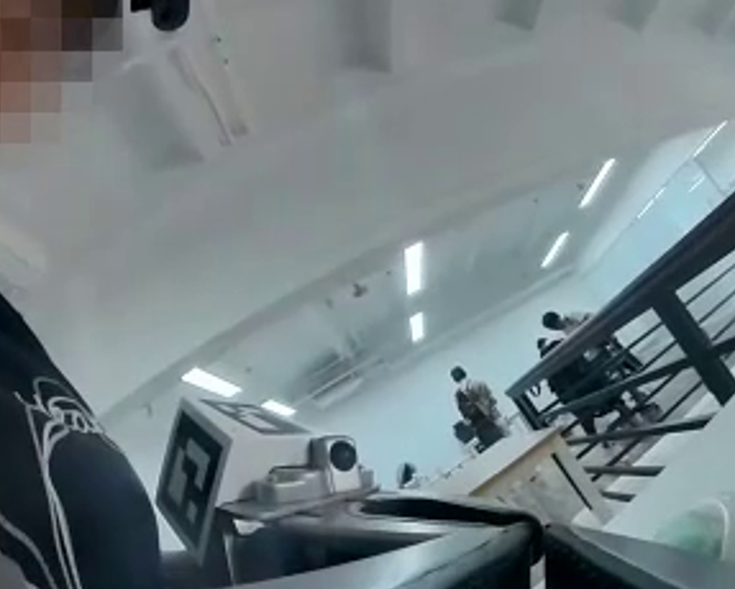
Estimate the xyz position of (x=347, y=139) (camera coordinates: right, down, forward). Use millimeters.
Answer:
(-190, -1116, 2920)

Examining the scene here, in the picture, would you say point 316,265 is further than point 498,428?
No

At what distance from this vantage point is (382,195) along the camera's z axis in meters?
2.776

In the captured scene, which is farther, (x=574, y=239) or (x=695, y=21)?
(x=574, y=239)

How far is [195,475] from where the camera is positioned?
190 mm

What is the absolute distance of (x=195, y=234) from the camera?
110.44 inches

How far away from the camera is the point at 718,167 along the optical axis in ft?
13.570

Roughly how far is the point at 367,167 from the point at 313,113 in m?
0.633

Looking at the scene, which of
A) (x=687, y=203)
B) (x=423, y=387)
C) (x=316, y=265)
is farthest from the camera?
(x=423, y=387)

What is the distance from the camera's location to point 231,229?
2788mm

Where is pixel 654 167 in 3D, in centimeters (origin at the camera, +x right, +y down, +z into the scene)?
(411.0, -213.5, 470.9)

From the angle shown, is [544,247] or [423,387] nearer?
[544,247]

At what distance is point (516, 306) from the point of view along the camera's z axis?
631.1 cm

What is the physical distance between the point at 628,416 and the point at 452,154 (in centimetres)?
270.8

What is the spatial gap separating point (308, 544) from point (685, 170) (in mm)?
6866

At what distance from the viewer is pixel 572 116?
2912mm

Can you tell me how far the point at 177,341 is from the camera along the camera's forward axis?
261.8 cm

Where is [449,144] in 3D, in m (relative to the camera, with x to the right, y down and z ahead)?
(0.552, -1.136, 2.866)

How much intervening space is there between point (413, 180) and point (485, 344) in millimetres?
4134

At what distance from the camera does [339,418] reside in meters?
6.590

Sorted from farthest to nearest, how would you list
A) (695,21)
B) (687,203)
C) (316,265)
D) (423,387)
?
(423,387)
(687,203)
(695,21)
(316,265)

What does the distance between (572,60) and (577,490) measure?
3.742 m

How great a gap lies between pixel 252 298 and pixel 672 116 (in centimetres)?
402.5
